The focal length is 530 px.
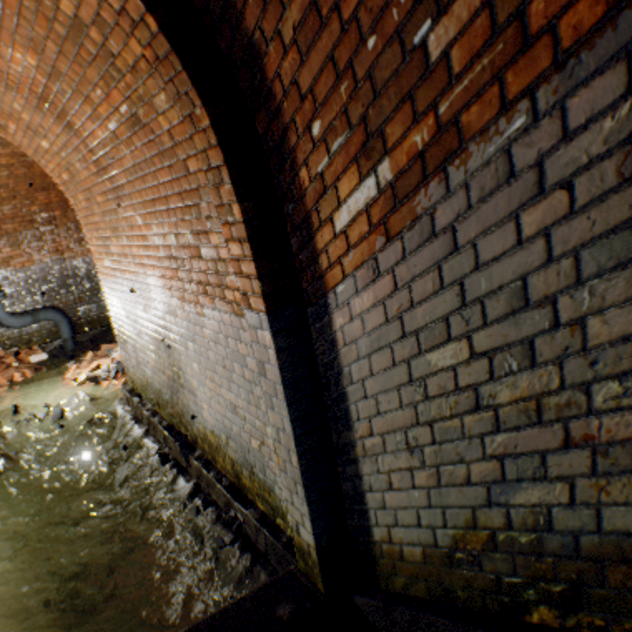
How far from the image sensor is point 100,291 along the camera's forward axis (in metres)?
11.5

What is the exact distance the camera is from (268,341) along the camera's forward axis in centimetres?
257

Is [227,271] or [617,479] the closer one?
[617,479]

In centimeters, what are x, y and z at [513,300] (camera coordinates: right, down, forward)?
(57, -5, 162)

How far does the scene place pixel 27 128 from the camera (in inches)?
209

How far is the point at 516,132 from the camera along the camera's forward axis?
1.44 meters

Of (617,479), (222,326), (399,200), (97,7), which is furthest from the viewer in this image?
(222,326)

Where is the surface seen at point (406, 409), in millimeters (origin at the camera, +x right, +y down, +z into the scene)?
(357, 372, 2207)

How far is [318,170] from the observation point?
216 centimetres

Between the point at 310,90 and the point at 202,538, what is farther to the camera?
the point at 202,538

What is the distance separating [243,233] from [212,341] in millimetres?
1673

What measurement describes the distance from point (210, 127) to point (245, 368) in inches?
67.9

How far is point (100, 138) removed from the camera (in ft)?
13.2

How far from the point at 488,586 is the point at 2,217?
1089 cm

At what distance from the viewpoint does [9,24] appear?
3.16m

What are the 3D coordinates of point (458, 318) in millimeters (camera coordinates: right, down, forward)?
(467, 2, 1821)

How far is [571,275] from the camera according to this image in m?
1.45

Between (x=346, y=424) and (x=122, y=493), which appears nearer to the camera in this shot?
(x=346, y=424)

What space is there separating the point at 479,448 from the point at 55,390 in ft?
29.0

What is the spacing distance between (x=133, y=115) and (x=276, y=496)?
2.69 metres

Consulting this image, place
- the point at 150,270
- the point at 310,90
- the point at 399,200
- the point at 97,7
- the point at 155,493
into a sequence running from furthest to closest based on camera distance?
the point at 155,493 > the point at 150,270 > the point at 97,7 > the point at 310,90 > the point at 399,200

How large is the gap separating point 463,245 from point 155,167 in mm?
2542

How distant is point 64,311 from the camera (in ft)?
36.5
